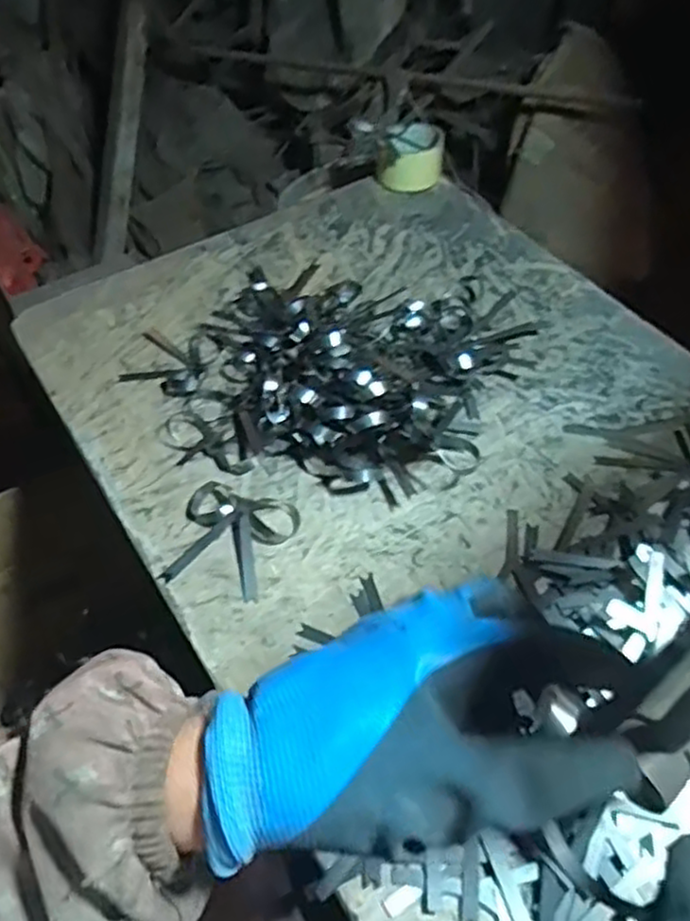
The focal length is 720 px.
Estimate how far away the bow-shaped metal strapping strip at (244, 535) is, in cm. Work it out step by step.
Endpoints: (284, 501), (246, 602)
True span ≈ 8.5 cm
Apparent span = √((284 − 246)² + (602 − 501)²) = 108 px
Distance from the camera = focal length × true span / apparent span = 720 × 8.5 / 108 = 56.7 cm
